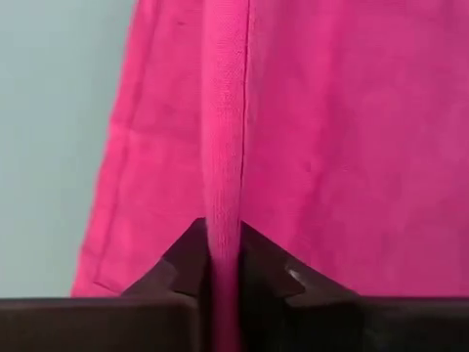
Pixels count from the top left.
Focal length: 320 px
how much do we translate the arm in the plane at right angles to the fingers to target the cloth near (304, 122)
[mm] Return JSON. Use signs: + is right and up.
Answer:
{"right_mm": 51, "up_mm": 26}
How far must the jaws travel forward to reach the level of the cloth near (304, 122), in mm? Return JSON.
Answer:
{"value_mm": 70}
